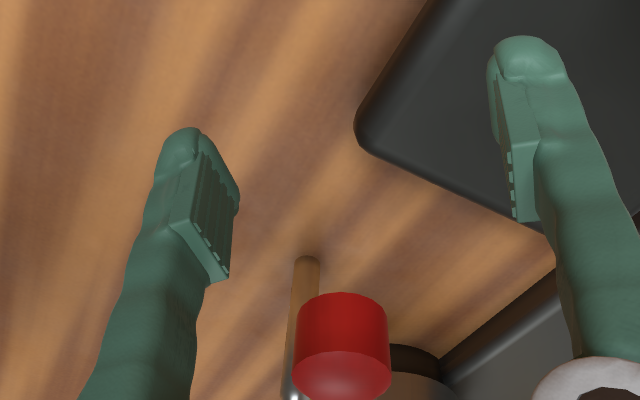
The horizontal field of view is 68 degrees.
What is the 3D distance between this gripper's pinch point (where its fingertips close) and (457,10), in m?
0.067

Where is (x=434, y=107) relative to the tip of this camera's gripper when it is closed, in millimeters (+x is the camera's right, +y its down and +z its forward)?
(36, -17, 52)

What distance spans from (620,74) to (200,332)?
294 mm

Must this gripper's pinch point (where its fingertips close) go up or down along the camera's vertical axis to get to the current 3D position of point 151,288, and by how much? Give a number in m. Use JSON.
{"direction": "down", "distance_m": 0.037}

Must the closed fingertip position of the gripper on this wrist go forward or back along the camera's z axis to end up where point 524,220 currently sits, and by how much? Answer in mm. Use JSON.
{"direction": "back", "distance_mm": 31}

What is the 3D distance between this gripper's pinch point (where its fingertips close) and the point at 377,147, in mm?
68

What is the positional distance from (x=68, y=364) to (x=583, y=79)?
0.400m

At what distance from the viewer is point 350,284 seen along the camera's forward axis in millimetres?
302

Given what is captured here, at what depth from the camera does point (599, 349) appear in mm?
60

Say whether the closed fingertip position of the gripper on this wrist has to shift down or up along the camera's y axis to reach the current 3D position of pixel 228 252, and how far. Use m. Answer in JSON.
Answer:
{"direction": "down", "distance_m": 0.032}

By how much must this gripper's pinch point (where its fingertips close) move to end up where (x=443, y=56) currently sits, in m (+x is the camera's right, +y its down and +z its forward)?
(0.036, -0.033, 0.039)

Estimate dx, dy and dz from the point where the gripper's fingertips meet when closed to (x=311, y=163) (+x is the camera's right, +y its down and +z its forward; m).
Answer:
(-0.013, 0.000, 0.109)

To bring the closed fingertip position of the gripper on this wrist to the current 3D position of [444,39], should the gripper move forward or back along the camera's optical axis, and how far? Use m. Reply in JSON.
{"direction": "forward", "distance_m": 0.036}

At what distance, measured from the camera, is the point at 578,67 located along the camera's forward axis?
0.173 meters

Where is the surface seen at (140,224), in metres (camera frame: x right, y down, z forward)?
(-0.104, 0.014, 0.276)

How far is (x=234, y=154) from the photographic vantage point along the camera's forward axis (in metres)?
0.241

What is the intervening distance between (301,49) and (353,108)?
3.6 cm

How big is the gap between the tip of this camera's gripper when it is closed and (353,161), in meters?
0.107

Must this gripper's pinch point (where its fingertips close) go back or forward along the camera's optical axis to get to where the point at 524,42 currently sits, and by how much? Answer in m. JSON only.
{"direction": "back", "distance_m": 0.025}

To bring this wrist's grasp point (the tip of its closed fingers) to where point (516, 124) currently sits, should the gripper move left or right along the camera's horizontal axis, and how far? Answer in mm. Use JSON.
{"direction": "right", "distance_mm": 31}
